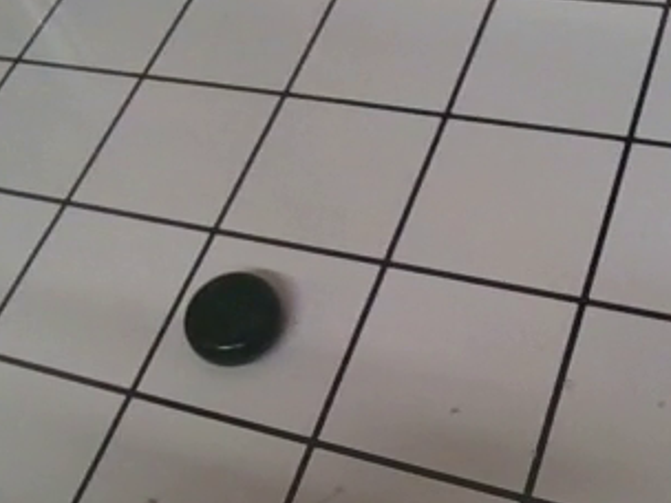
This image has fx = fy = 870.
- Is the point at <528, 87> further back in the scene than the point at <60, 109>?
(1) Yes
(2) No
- (2) No
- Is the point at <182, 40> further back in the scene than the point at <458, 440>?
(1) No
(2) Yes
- (2) Yes
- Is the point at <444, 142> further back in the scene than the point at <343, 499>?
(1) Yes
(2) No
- (1) Yes
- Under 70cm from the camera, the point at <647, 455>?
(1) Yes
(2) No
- (1) Yes
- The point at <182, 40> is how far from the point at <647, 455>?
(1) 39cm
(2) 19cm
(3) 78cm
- (1) 39cm
